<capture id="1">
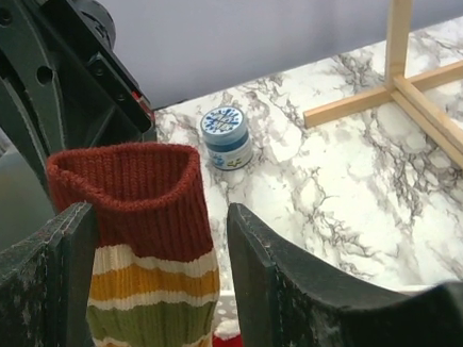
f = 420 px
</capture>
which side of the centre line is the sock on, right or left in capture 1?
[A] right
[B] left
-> B
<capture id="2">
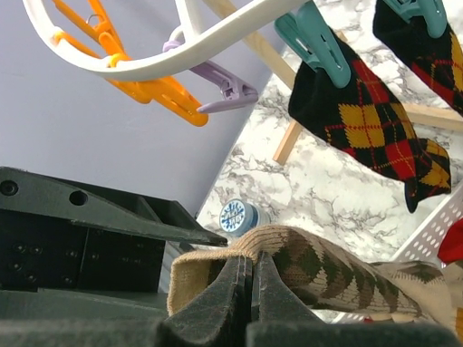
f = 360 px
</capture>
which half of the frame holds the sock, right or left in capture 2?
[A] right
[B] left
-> A
